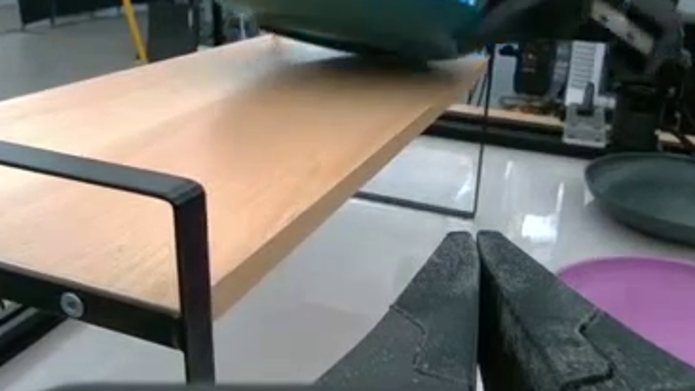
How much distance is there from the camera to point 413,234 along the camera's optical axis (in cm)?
51.0

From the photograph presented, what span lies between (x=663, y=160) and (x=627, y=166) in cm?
4.5

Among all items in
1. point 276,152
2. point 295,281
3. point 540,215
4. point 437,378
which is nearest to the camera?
point 437,378

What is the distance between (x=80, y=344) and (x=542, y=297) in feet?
1.151

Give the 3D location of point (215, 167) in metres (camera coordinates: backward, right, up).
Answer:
(-0.243, -0.050, 0.011)

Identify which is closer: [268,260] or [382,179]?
[268,260]

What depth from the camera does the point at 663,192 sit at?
0.579m

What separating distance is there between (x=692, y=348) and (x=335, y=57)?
0.995 ft

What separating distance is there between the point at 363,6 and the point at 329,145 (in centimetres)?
10.3

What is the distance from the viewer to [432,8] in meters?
0.342

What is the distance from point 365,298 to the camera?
0.417 meters

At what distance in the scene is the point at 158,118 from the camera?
29.4 centimetres

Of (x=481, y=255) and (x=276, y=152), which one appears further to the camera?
(x=276, y=152)

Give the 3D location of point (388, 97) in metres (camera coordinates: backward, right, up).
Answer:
(-0.347, 0.024, 0.056)

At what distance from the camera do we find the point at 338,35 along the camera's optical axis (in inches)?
13.88

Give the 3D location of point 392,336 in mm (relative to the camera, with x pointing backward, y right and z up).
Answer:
(-69, 5, -16)

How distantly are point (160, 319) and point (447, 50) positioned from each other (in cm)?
26.7

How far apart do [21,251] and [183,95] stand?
0.528 ft

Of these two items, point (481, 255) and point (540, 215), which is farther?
point (540, 215)

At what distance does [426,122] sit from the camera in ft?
1.122

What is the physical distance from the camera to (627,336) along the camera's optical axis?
66mm

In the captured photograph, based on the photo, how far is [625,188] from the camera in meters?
0.585

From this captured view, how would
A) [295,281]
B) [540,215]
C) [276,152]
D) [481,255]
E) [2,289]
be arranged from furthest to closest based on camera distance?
[540,215] > [295,281] > [276,152] > [2,289] > [481,255]
